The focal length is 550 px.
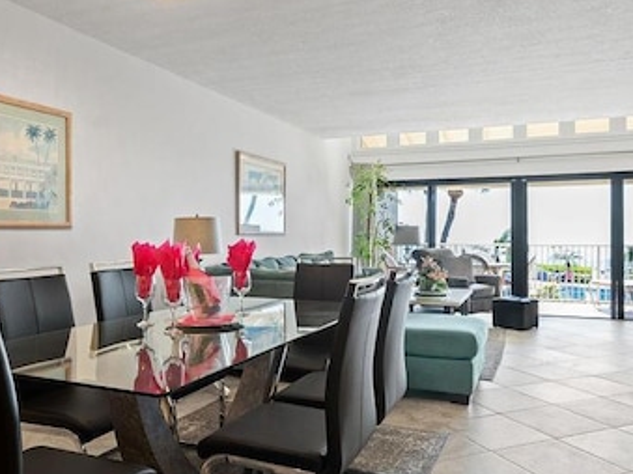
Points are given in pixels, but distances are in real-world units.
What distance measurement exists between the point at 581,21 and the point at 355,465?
293 cm

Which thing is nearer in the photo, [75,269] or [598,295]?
[75,269]

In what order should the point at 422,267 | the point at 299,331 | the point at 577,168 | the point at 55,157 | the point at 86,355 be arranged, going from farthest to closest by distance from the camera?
the point at 577,168, the point at 422,267, the point at 55,157, the point at 299,331, the point at 86,355

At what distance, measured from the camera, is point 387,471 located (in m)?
2.66

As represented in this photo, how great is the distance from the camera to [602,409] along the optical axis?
3634 millimetres

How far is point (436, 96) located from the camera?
5.19 m

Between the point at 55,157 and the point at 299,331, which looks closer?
the point at 299,331

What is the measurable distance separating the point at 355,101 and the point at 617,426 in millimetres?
3591

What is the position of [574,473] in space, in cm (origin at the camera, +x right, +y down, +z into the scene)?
(123, 113, 267)

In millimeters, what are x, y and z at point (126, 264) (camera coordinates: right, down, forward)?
(-1108, 157, 3158)

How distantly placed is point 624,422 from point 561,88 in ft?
9.48

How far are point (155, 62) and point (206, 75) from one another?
0.47 meters

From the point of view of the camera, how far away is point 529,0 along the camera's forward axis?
309 cm

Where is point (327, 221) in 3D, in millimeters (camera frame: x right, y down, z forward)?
(158, -236, 8098)

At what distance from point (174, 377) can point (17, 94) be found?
2.42 m

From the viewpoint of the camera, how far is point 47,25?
339cm

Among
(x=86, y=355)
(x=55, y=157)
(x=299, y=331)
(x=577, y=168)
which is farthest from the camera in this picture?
(x=577, y=168)

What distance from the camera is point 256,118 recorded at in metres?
6.02

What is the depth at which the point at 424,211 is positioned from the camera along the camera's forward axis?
336 inches

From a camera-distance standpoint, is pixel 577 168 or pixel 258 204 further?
pixel 577 168

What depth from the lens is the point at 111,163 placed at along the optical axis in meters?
3.93

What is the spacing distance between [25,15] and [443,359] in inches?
134

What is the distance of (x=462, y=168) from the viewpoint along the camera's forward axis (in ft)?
26.1
